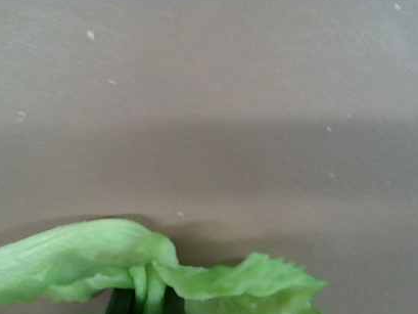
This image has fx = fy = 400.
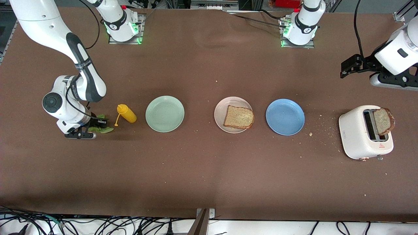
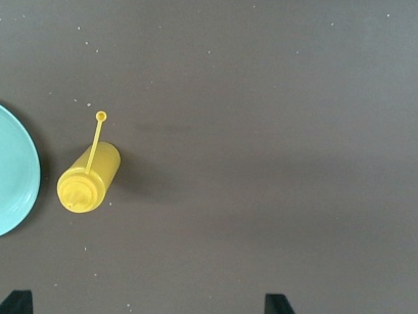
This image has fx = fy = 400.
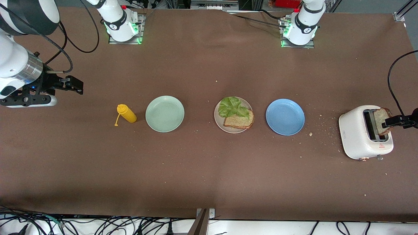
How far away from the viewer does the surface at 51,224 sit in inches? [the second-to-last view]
21.0

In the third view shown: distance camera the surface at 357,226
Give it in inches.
22.9

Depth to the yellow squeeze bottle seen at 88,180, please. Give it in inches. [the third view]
14.9

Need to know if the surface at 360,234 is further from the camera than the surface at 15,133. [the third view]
yep

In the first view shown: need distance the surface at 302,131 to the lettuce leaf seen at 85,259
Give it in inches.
3.8

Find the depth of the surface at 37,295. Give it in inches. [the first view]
5.6

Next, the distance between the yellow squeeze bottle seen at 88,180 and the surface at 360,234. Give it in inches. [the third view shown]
15.9

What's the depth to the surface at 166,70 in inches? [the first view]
5.8

